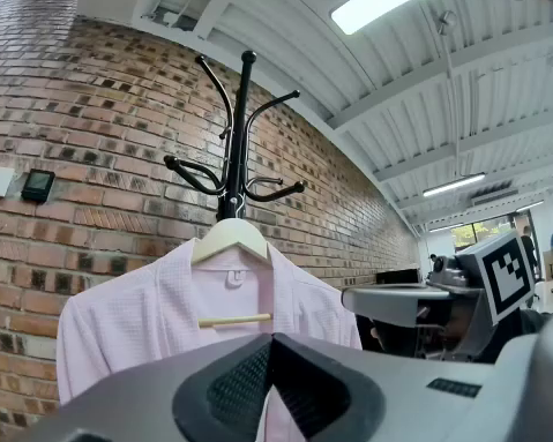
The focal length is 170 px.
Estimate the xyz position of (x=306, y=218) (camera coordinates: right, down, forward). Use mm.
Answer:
(171, -15, 990)

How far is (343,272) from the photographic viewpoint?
1.129 metres

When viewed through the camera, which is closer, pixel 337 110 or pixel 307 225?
pixel 307 225

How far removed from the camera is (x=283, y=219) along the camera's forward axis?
2.791 feet

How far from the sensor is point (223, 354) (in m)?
0.069

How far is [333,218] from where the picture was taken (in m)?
1.220

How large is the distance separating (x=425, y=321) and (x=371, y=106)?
2224mm

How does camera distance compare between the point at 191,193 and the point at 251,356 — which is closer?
the point at 251,356

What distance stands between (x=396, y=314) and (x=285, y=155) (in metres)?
1.045

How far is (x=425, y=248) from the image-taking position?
9.345ft

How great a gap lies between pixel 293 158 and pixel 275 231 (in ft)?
1.824

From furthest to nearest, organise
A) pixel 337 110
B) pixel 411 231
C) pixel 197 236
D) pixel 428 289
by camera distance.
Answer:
pixel 411 231 > pixel 337 110 > pixel 197 236 > pixel 428 289

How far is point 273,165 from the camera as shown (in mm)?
931

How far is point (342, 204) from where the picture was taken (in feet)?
4.620

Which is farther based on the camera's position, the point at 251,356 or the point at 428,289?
the point at 428,289

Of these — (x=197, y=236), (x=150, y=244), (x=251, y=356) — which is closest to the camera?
(x=251, y=356)

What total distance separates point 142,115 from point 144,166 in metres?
0.237

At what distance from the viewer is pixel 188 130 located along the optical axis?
0.641m

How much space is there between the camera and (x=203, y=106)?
2.401ft

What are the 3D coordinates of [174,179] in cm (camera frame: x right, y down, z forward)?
(-34.8, -15.1, 55.0)

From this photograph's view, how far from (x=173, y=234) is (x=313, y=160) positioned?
1103mm

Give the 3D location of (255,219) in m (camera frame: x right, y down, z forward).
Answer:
(-0.088, -0.006, 0.732)

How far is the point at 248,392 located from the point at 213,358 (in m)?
0.028
